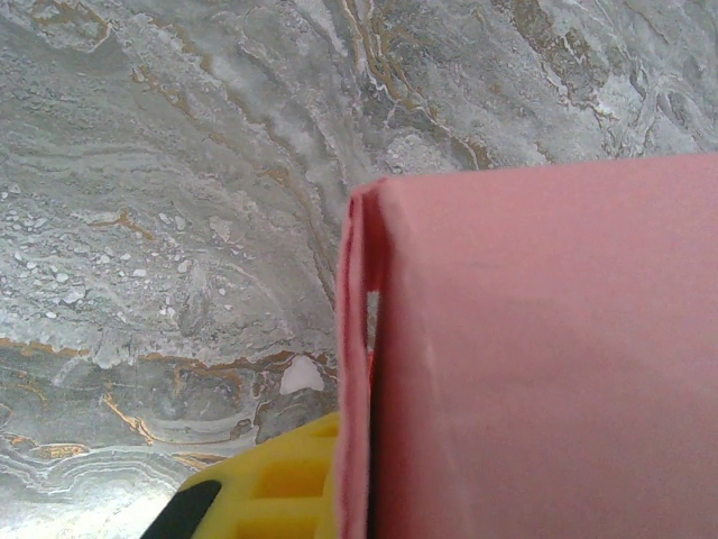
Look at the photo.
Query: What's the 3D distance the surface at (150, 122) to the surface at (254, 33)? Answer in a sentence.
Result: A straight line from the surface at (150, 122) to the surface at (254, 33) would be 2.2 in long.
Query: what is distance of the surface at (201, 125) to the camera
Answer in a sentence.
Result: The image puts the surface at (201, 125) at a depth of 6.8 in.
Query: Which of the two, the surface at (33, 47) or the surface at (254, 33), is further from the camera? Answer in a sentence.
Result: Of the pair the surface at (33, 47) and the surface at (254, 33), the one farther out is the surface at (254, 33).
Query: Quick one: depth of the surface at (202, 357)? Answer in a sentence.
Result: The distance from the camera to the surface at (202, 357) is 7.1 in.
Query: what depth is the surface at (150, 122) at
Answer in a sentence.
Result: The distance from the camera to the surface at (150, 122) comes out to 6.4 in.
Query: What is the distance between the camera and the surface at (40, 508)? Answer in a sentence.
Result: In this image, the depth of the surface at (40, 508) is roughly 6.1 in.
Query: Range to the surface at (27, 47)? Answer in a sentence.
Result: Looking through the camera, the surface at (27, 47) is about 5.7 in away.
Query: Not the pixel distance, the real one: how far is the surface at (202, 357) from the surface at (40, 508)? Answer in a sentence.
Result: The Euclidean distance from the surface at (202, 357) to the surface at (40, 508) measures 2.9 in.
